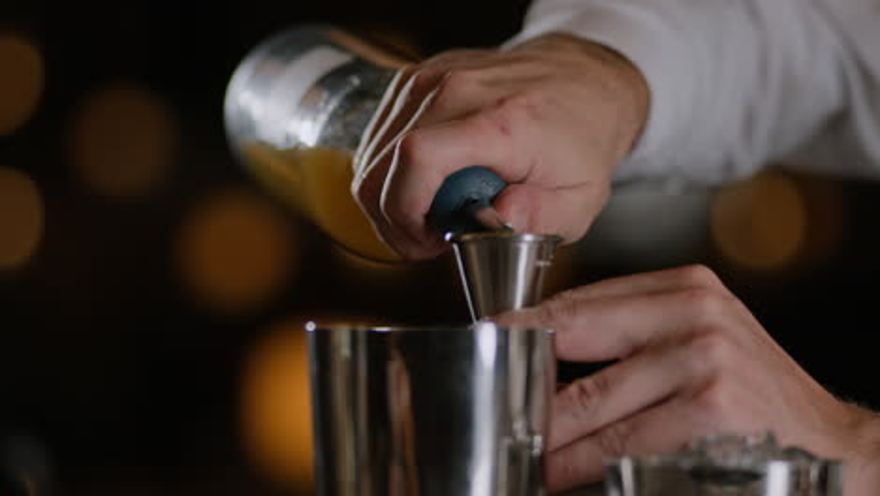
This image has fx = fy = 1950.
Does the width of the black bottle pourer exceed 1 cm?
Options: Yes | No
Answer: Yes
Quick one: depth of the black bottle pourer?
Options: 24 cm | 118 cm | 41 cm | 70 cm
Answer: 70 cm
